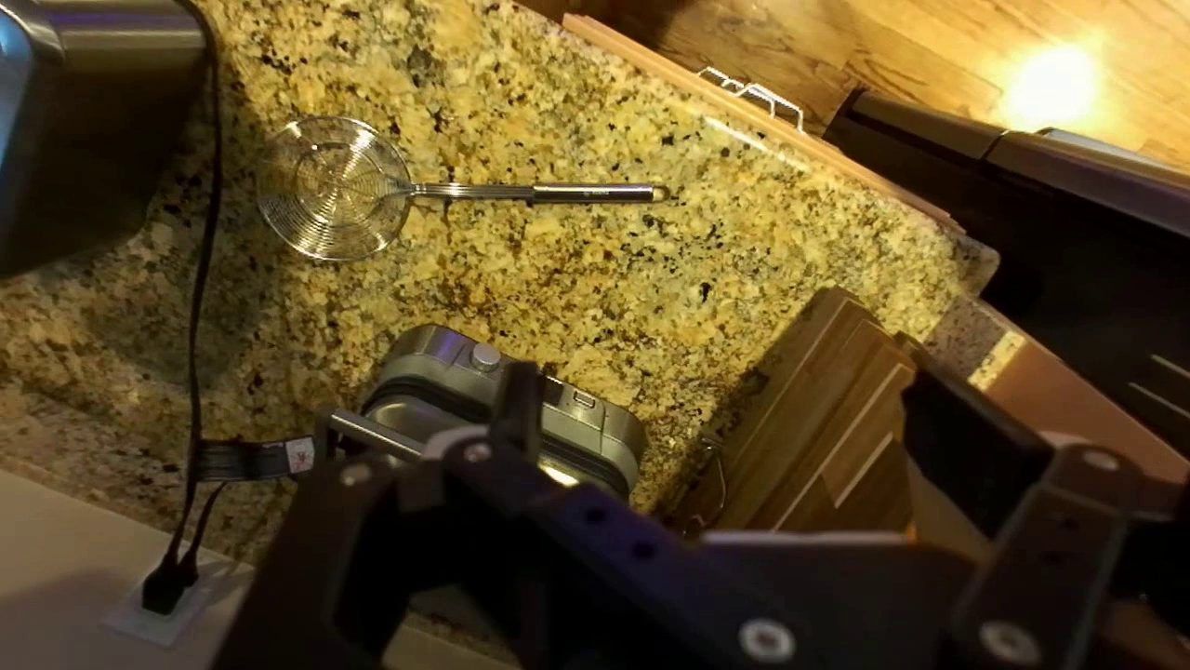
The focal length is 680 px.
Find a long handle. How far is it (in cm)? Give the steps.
Pixel: (452, 192)
Opposite edges: (411, 193), (667, 193)
Size in the image = 667 - 411 = 256 px
Real size ≈ 26.1 cm
Depth = focal length × real size / size in the image = 680 × 26.1 / 256 = 69.3 cm
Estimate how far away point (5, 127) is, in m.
0.49
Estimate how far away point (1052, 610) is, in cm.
7.4
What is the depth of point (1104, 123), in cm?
152.2
